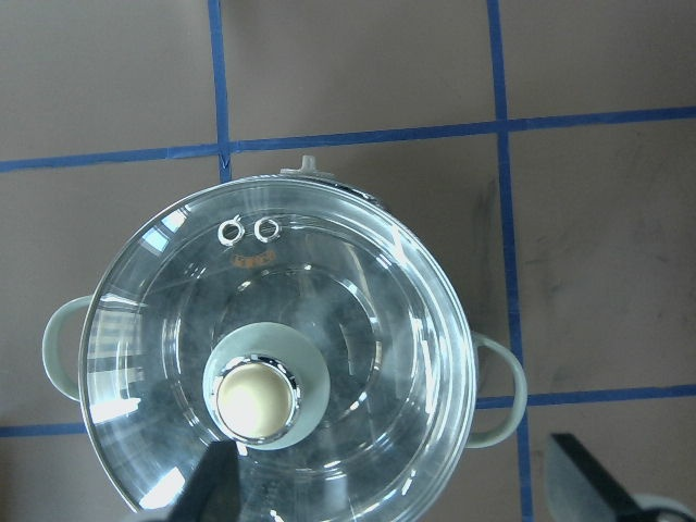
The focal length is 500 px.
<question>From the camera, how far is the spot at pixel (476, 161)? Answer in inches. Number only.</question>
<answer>17.1</answer>
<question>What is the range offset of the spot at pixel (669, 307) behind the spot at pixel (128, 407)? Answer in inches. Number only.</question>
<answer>4.1</answer>
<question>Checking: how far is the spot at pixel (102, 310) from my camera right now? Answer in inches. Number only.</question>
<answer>12.2</answer>
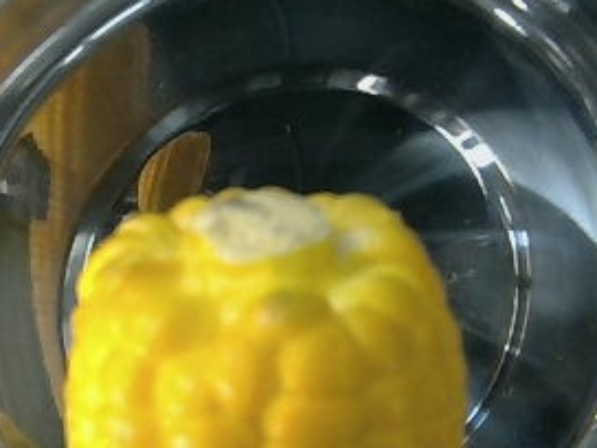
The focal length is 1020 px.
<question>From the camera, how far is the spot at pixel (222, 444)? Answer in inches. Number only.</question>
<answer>4.2</answer>
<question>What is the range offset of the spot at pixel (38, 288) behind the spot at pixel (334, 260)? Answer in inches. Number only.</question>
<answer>6.0</answer>
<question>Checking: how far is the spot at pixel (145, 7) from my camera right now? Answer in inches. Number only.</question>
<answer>7.4</answer>
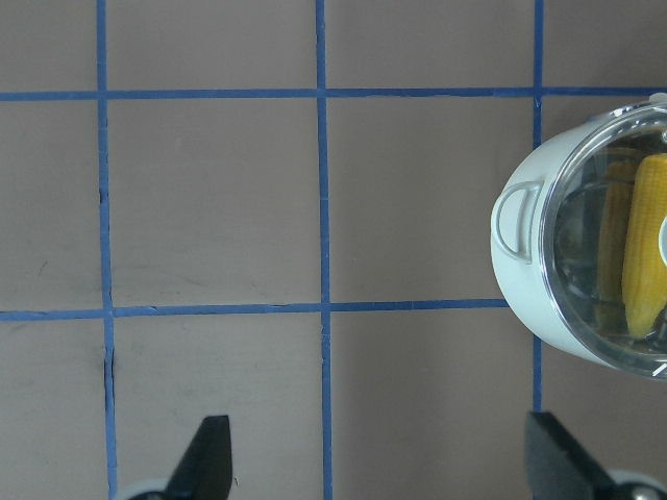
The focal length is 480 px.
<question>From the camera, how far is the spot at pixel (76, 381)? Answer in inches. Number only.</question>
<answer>21.0</answer>
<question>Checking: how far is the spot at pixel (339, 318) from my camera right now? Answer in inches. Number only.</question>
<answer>21.3</answer>
